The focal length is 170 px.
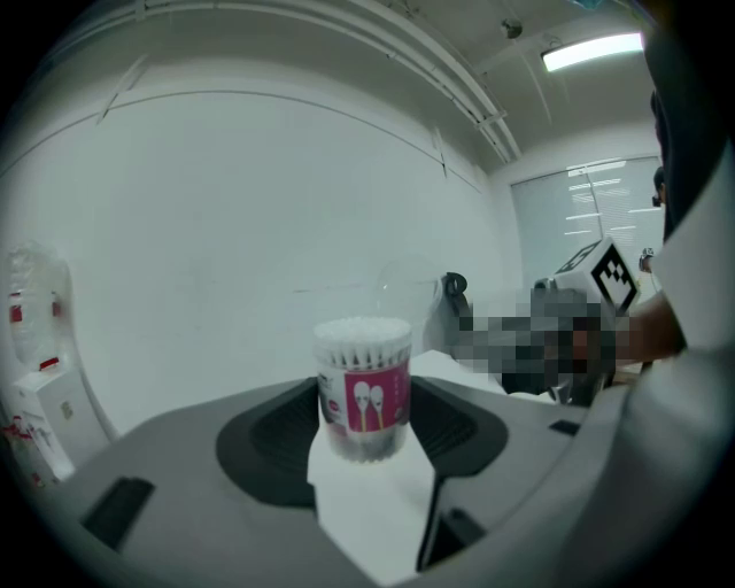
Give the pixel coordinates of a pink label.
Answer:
(365, 396)

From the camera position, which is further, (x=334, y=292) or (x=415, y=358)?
(x=334, y=292)

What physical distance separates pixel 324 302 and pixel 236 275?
372 millimetres

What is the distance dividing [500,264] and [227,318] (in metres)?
2.698

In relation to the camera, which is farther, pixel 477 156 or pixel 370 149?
pixel 477 156

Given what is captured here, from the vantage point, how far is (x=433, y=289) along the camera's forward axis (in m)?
1.141

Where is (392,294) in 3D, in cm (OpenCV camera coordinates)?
(14.2, 0.1, 94.7)

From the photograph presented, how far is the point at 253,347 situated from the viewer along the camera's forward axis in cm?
58.6

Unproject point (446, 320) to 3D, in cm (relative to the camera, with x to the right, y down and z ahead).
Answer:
(59.9, 20.0, 122.9)

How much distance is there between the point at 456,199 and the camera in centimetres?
135.3

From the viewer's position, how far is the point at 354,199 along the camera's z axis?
0.817 m

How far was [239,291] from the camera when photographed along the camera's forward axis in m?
0.562

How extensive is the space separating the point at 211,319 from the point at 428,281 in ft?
3.825

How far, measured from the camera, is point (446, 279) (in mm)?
1220

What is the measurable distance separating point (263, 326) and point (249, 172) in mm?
639

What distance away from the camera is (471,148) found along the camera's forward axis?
1.738 metres

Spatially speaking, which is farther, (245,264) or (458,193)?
(458,193)

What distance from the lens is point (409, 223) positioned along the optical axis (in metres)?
1.019
